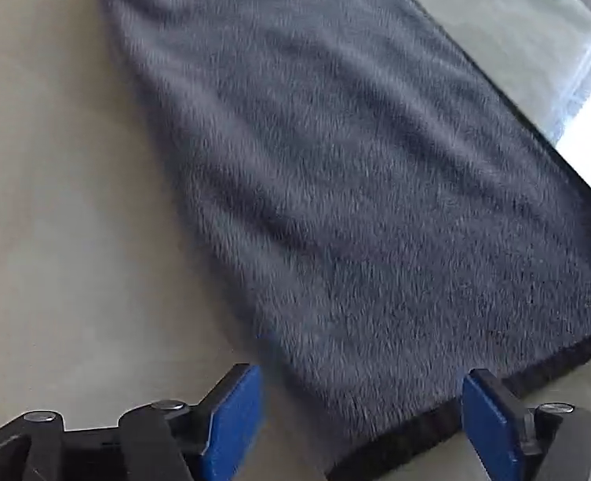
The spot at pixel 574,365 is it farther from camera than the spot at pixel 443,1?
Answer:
nope
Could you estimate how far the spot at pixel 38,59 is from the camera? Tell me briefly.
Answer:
Roughly 25.8 centimeters.
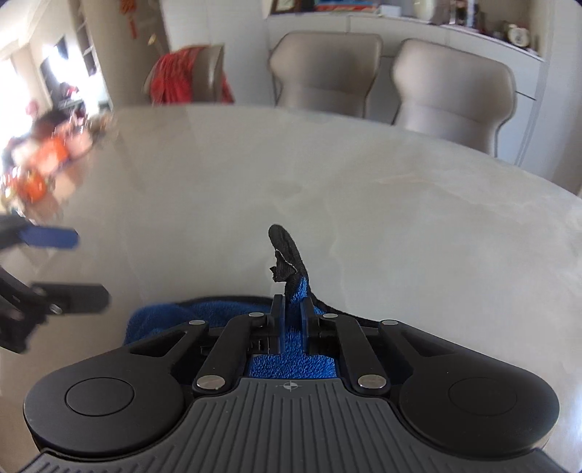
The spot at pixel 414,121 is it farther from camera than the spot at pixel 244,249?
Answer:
yep
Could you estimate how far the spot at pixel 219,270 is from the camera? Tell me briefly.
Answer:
Roughly 25.9 centimeters.
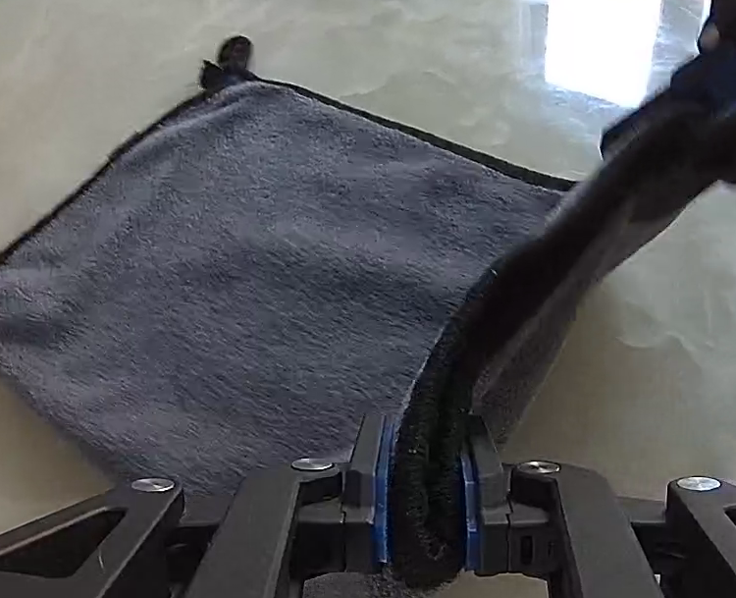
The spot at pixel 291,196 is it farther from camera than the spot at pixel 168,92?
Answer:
nope
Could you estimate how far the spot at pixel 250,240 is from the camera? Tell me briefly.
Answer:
Roughly 27.3 centimeters.
